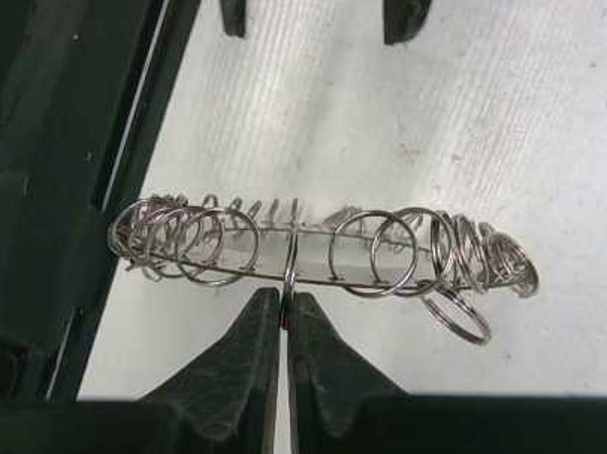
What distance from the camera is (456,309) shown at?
11.74 inches

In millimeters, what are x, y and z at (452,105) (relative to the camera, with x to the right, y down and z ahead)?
(73, -60, 290)

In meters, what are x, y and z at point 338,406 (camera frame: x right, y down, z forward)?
(0.005, 0.024, 0.077)

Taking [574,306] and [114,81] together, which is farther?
[114,81]

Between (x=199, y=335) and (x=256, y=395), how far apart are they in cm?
23.5

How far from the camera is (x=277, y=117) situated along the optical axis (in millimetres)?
301

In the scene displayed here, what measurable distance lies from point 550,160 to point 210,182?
17.0 cm

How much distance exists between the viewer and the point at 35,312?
324 millimetres

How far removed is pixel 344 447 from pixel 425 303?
10.29 inches

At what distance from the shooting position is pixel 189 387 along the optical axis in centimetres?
8.4

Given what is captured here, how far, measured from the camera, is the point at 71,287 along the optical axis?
32.3 centimetres

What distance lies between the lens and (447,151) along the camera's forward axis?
0.957 feet

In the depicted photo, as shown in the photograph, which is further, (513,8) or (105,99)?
(105,99)

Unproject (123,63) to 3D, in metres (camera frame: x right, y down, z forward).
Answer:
(-0.095, -0.086, 0.309)

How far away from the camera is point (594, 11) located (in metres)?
0.280

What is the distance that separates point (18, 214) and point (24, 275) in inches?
1.34

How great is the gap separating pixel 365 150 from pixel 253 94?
0.064 m

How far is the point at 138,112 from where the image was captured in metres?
0.313

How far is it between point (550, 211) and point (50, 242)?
26.2 centimetres

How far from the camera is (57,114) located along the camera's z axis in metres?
0.314
